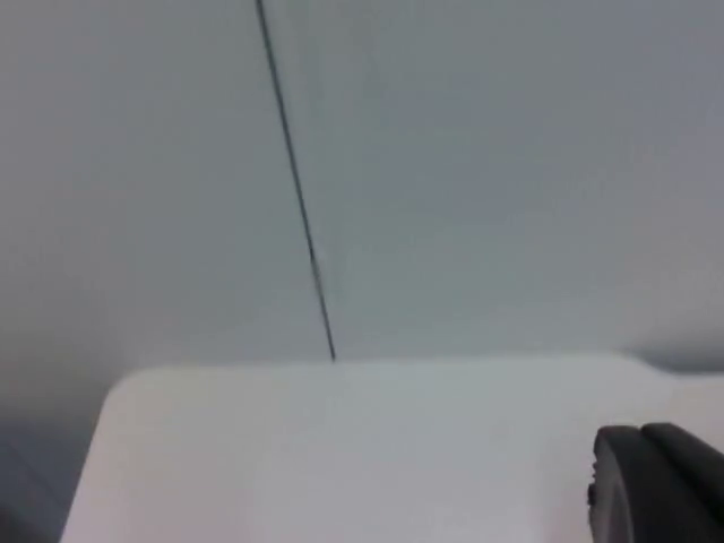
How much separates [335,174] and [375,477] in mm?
253

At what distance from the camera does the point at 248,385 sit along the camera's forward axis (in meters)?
0.647

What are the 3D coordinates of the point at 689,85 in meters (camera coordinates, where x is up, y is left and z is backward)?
(0.124, -0.201, -0.436)

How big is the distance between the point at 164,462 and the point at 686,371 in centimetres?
47.1

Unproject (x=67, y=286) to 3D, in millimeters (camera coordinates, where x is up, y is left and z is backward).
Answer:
(-2, 249, -582)

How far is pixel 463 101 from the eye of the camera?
44.3cm

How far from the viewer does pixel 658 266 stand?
0.564 m

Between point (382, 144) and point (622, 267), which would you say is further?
point (622, 267)

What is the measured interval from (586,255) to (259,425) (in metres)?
0.314

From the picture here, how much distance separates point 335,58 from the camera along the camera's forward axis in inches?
16.52

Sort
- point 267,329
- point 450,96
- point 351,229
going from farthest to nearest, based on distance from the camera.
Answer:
point 267,329, point 351,229, point 450,96

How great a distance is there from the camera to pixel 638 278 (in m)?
0.576

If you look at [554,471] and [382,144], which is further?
[554,471]

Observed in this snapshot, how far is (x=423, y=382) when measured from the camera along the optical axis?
0.634 metres

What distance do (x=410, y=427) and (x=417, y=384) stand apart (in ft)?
0.150

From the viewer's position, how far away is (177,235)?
1.755 ft

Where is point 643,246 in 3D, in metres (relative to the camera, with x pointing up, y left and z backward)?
(0.030, -0.216, -0.546)

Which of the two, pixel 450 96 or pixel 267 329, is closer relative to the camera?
pixel 450 96

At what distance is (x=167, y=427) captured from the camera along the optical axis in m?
0.622

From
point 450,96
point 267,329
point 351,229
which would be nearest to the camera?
point 450,96

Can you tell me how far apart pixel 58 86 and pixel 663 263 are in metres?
0.460

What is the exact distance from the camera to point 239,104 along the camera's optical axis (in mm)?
444

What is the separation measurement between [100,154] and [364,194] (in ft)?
0.602
